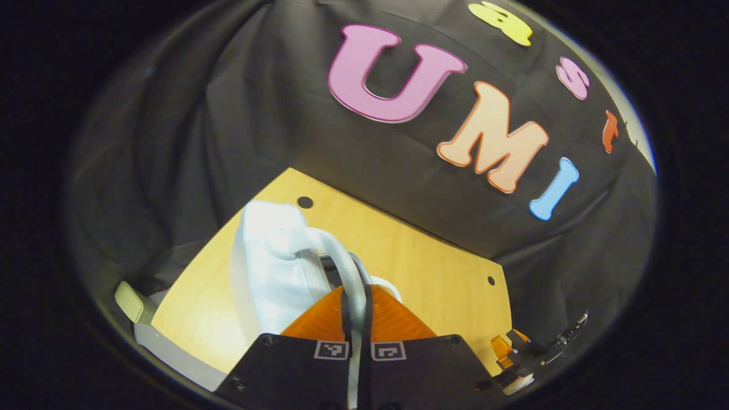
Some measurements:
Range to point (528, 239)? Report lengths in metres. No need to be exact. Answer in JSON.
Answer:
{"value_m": 0.64}
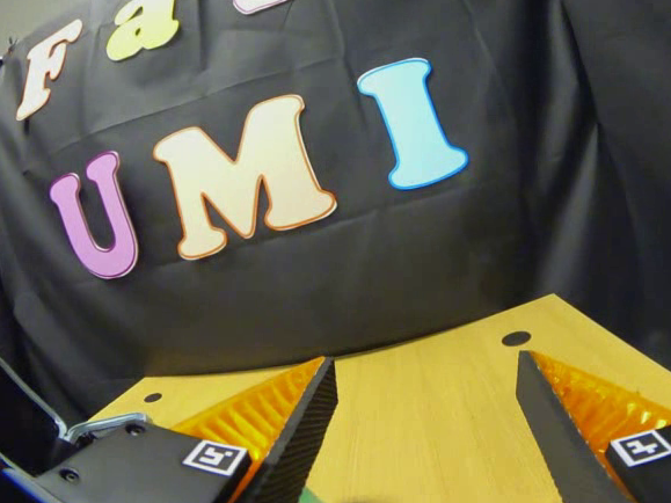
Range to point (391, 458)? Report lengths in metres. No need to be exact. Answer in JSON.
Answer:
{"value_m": 0.45}
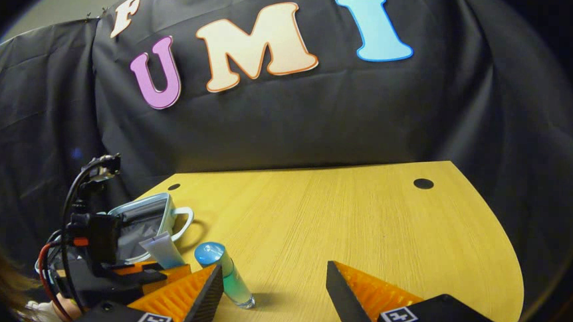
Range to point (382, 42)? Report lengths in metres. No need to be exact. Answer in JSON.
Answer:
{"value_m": 0.48}
